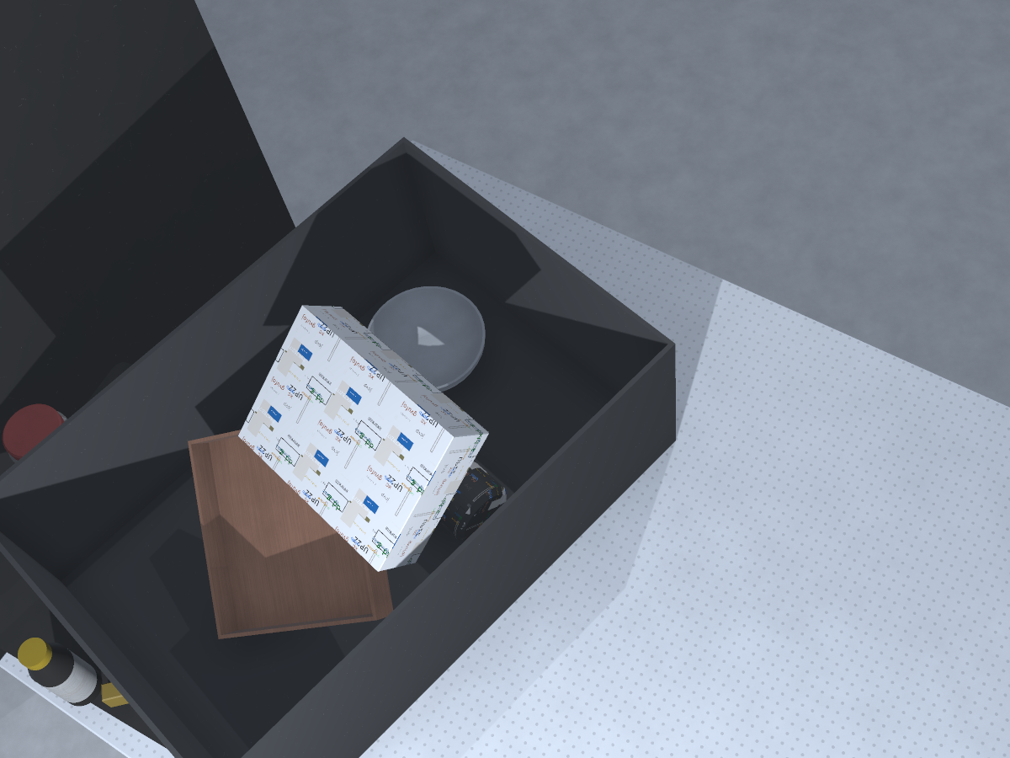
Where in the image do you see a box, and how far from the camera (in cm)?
(361, 435), 122.5 cm

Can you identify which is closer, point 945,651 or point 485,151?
point 945,651

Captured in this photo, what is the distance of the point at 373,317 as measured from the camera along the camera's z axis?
1543 millimetres

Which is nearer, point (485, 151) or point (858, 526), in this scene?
point (858, 526)

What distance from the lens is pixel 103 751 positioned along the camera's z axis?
2.135m

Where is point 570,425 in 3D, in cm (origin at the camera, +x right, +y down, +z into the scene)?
(7.5, 5.4, 149.4)

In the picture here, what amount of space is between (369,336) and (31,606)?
53.4 centimetres

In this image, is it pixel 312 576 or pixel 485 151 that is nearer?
pixel 312 576

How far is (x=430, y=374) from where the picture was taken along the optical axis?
5.064 feet

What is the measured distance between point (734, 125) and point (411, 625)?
1.644 meters

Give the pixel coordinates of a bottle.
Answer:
[61, 671]

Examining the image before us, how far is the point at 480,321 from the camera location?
1.527m

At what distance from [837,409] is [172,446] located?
0.752 metres

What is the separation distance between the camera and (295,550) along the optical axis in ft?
4.525

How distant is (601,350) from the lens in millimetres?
1435

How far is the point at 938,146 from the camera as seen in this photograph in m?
2.511

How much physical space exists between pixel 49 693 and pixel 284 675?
26.3 centimetres

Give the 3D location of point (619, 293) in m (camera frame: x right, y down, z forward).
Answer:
(0.138, -0.103, 1.575)

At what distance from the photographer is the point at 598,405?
1502 millimetres
